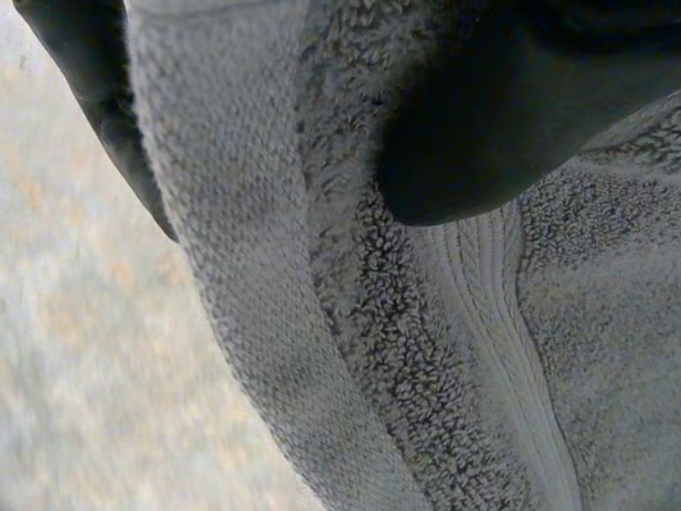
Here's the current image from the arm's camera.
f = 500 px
- 3D dist the surface at x=101, y=341 to the surface at x=3, y=99: 34.2 cm.
- the surface at x=77, y=133 camera range: 66.1 cm.
- the surface at x=136, y=451 depth from viewpoint: 64.0 cm.
- the surface at x=3, y=99 z distance from camera: 64.5 cm.
- distance from the surface at x=12, y=381 to the surface at x=136, y=451: 17.5 cm.
- measured depth of the surface at x=95, y=325: 64.5 cm.
